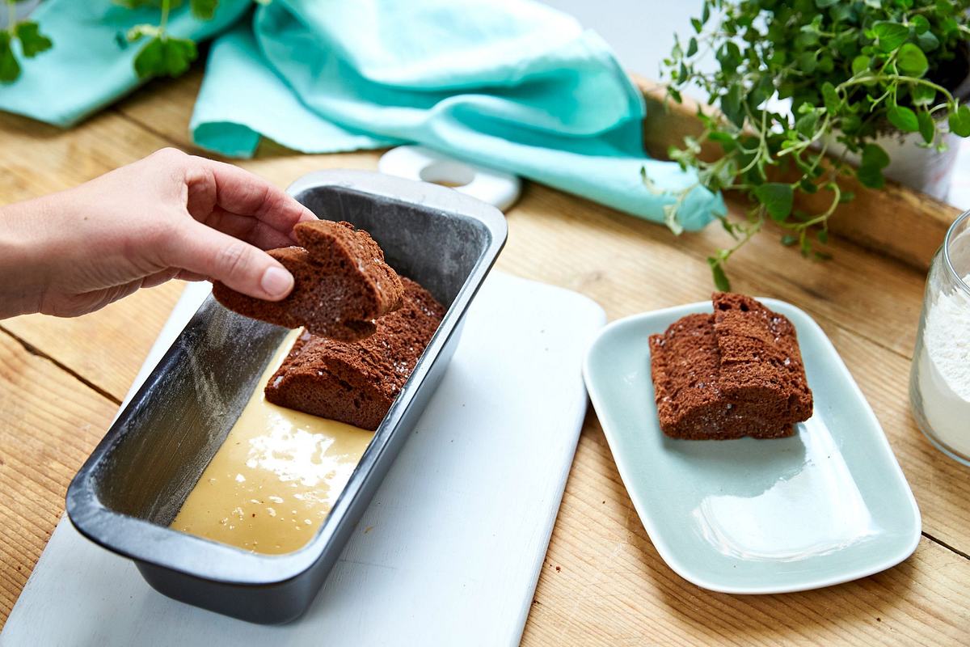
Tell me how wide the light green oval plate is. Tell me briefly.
133 mm
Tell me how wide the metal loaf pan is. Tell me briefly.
112 mm
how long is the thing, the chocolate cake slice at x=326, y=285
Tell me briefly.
My estimate is 78 mm.
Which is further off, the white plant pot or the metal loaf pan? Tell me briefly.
The white plant pot is further.
